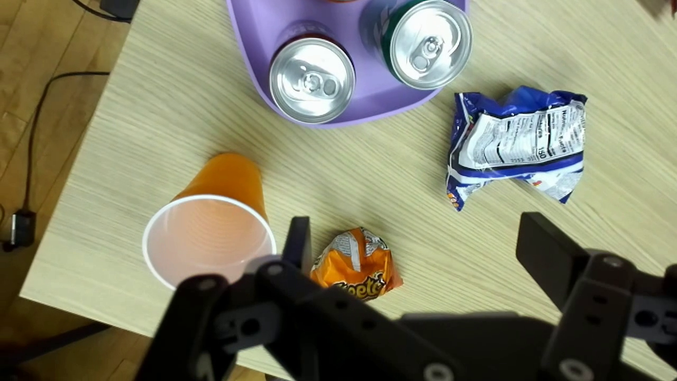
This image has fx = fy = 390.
How far into the scene is the Dr Pepper can at [311, 79], counting from the camera in inches? -> 9.4 in.
What depth would a depth sensor at the camera report for the spot at [405, 287] in inches? -> 18.4 in.
In terms of depth, which comes first from the camera: the green can at [428, 45] or the orange cup at [232, 174]? -> The green can.
Camera-to-purple tray at [371, 112] range in inches? -> 13.8 in.
